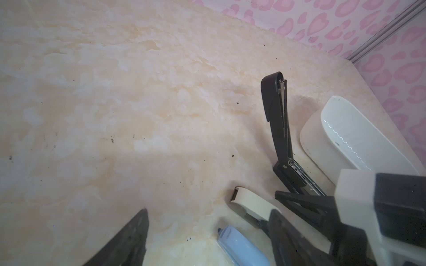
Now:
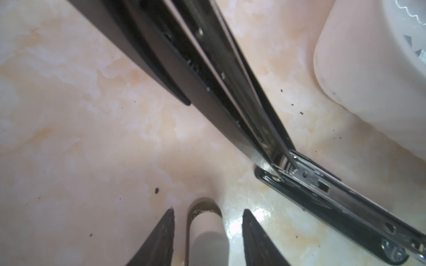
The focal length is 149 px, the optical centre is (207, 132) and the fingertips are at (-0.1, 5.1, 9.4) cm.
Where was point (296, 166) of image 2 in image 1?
[293, 164]
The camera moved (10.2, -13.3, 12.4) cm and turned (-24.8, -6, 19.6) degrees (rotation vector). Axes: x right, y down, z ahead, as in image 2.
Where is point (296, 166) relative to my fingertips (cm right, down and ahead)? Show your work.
In image 1: (293, 164)
Lens distortion: small
Without the rotation = (293, 164) rotated by (24.8, 6, -19.6) degrees = (315, 62)
Parallax in y = 62 - 166 = -104 px
Pixels from centre = 62 - 132 = -70 px
Depth = (focal length * move down - pixels from centre * move ahead) / parallax = (149 * (-13.3) - (-70) * 12.4) / (-104) = (-1981.7 - (-868)) / (-104) = -1113.7 / (-104) = 10.7 cm
Right of the camera = (x - centre x) * depth / focal length = (296 - 207) * 10.7 / 149 = 6.4 cm
Down from the camera = (y - centre y) * depth / focal length = (166 - 132) * 10.7 / 149 = 2.4 cm
Offset = (right, down, depth) - fingertips = (6.4, 2.4, 10.7) - (-0.1, 5.1, 9.4) = (6.5, -2.7, 1.3) cm
Is that point where the fingertips would close? no
